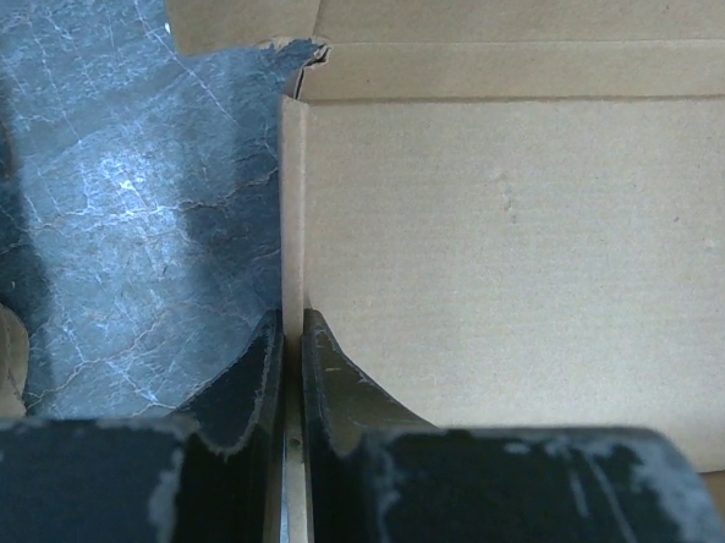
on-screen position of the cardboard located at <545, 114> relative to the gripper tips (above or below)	Above.
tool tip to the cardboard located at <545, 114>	9.1 cm.
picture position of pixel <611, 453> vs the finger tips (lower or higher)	Lower.
